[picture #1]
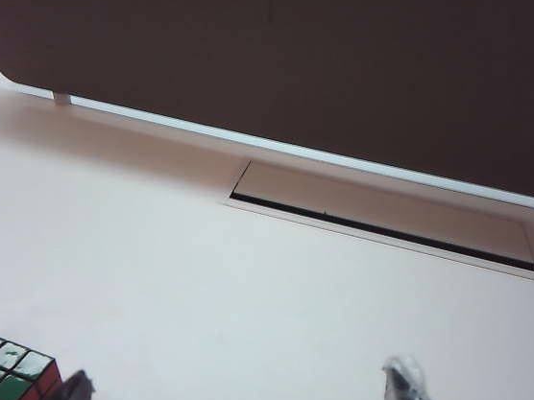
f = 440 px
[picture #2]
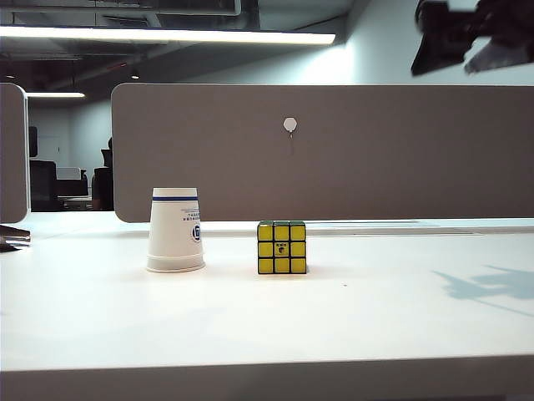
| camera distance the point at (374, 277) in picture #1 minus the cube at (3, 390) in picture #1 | 19.0 centimetres |
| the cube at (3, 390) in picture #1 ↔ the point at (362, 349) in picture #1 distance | 27.3 centimetres |
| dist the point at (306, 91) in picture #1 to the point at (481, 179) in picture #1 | 26.2 centimetres |
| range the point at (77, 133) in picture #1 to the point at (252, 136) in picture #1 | 24.8 centimetres |
